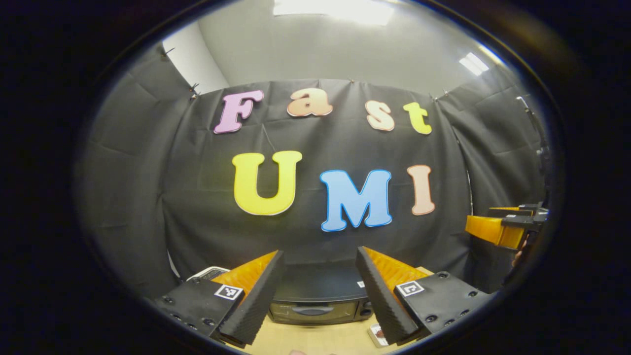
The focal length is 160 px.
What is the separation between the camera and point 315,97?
829mm

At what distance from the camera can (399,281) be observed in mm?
73

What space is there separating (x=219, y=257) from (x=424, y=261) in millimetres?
1169

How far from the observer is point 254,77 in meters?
1.971

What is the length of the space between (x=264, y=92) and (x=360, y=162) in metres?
0.774

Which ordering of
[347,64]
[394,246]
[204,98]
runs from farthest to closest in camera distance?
[347,64]
[204,98]
[394,246]

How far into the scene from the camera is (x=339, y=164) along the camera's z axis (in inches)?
29.67

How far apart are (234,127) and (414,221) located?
3.782ft

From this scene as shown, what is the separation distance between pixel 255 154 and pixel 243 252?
0.552 metres

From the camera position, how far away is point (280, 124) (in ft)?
2.574

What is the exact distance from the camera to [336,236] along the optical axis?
26.79 inches

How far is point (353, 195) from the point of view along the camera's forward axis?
0.717 m

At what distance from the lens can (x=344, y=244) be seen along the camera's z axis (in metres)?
0.676

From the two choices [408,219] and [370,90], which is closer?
[408,219]

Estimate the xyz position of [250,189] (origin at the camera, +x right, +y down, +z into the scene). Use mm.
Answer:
(-305, 39, 688)

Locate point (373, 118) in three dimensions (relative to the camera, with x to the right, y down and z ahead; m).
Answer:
(0.341, -0.423, 0.820)

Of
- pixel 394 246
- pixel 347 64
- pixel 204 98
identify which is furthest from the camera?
pixel 347 64

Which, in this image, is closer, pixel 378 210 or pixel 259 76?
pixel 378 210

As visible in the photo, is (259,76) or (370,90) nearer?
(370,90)

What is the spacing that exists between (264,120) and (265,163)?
0.296 m

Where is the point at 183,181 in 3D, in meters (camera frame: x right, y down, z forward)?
(-0.754, 0.000, 0.661)

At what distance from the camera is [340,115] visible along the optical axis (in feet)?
2.662

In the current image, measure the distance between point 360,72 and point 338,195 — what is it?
7.807ft
